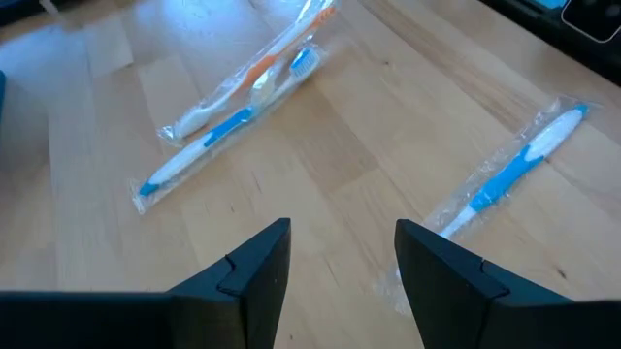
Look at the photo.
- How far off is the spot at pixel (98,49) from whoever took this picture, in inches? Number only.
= 13.8
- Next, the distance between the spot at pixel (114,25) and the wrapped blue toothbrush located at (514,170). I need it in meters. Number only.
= 0.443
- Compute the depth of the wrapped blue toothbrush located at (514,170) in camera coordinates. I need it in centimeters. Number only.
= 20.5
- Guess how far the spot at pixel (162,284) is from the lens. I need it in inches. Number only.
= 8.0
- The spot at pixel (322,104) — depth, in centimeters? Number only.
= 26.2
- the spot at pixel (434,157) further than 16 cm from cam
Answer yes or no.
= Yes
